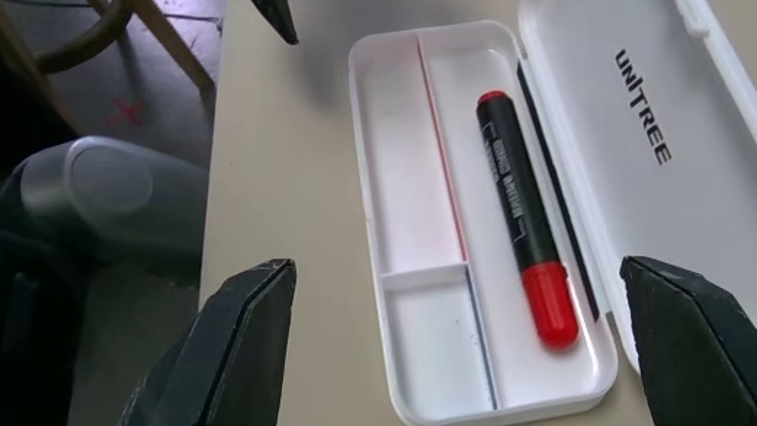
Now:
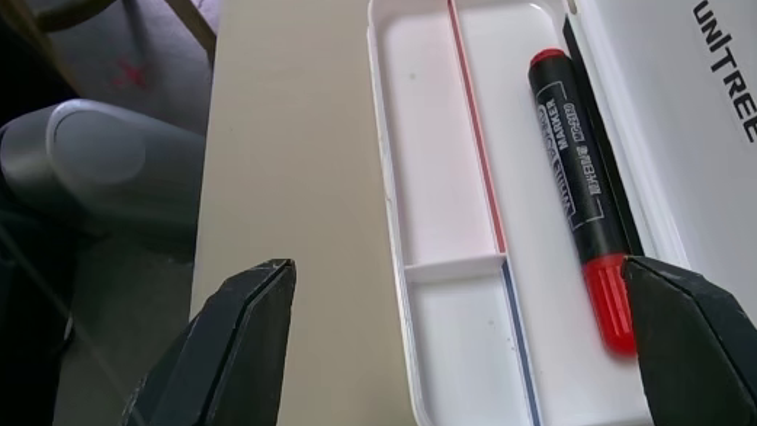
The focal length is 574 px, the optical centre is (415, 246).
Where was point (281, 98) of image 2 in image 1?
[274, 135]
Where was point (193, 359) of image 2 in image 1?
on the gripper
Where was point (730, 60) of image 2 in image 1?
[642, 98]
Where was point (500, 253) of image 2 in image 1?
[463, 262]
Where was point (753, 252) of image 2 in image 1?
[664, 253]
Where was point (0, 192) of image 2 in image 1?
[21, 221]
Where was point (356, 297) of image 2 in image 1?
[341, 303]
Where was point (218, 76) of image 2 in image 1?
[219, 117]
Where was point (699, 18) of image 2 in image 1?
[620, 64]
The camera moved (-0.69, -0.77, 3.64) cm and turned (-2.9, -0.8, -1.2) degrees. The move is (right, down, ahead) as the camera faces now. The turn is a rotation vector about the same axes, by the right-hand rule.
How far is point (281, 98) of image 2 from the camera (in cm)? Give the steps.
Same point in image 1: (274, 135)
Lens distortion: small
Without the rotation = (274, 135) rotated by (2.9, 0.8, 1.2) degrees = (284, 102)
Shift in y = 102 - 98 = 4 px, too small to triangulate
Estimated depth ≈ 24.7 cm
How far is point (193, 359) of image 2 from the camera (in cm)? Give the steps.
Same point in image 1: it moves with the camera, so can't triangulate
Estimated depth ≈ 8.7 cm
